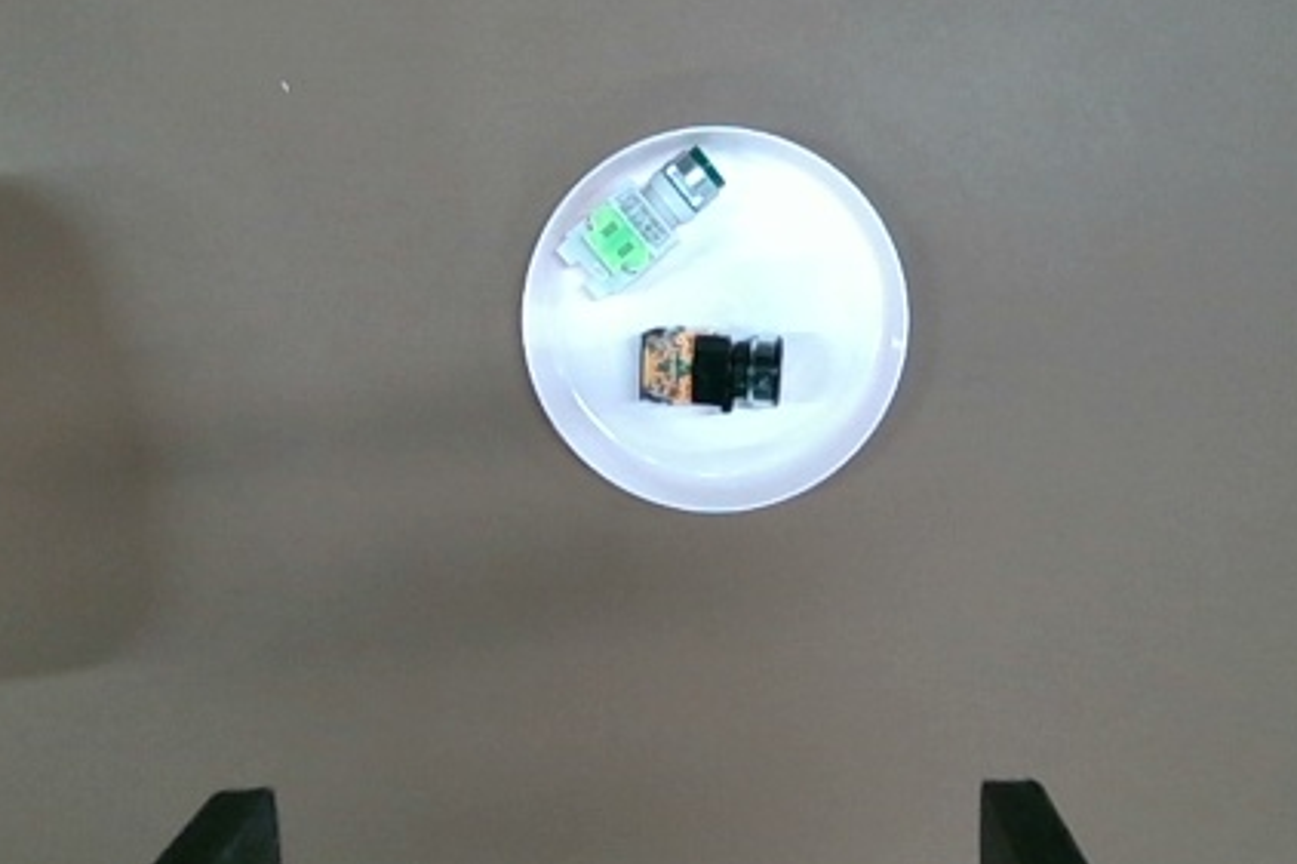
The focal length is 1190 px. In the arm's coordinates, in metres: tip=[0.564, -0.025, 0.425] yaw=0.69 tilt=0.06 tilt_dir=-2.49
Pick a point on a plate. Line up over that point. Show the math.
Plate: at (794, 259)
Where the gripper would land: (731, 403)
Gap right in the picture ≈ 0.031 m
Gap up in the picture ≈ 0.067 m
Picture right, in the arm's axes = (cos(yaw), sin(yaw)) = (cos(0.69), sin(0.69)) = (0.771, 0.637)
Picture up, in the arm's axes = (-sin(yaw), cos(yaw)) = (-0.637, 0.771)
Move = gap right × picture right + gap up × picture up = 0.031 × (0.771, 0.637) + 0.067 × (-0.637, 0.771) = (-0.019, 0.071) m
Target = tip + move = (0.564, -0.025) + (-0.019, 0.071) = (0.545, 0.046) m
Distance to move = √((-0.019)² + 0.071²) = 0.073 m
Lined up to begin with (within 0.02 m)? 0.073 ≥ 0.02, so no
